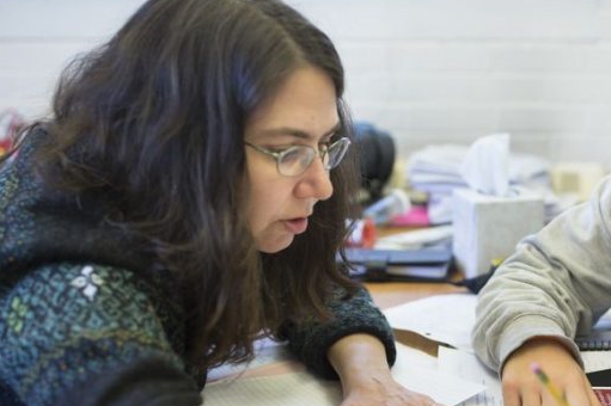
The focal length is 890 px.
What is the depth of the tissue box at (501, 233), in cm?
177.9
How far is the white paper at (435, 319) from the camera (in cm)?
151.6
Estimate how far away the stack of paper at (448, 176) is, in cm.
232.4
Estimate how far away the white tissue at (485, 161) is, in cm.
185.4
